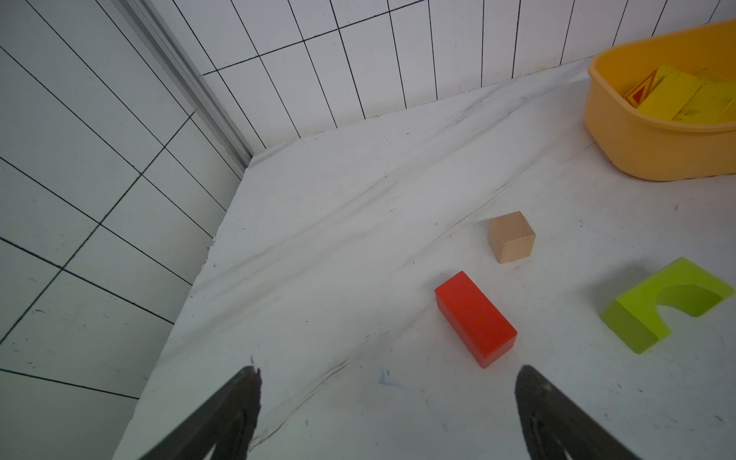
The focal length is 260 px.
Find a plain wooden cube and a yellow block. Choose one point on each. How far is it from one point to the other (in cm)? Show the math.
Plain wooden cube: pixel (512, 235), depth: about 22.3 cm
Yellow block: pixel (680, 85), depth: about 25.8 cm
Offset across the image: about 23.5 cm
Depth offset = 25.8 - 22.3 = 3.5 cm
Straight-line distance = sqrt(offset across the image^2 + depth offset^2) = sqrt(23.5^2 + 3.5^2) = 23.8 cm
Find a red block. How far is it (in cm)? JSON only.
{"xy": [481, 326], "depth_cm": 18.2}
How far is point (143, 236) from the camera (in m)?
0.323
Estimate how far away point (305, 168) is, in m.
0.411
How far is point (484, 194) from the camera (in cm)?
29.1
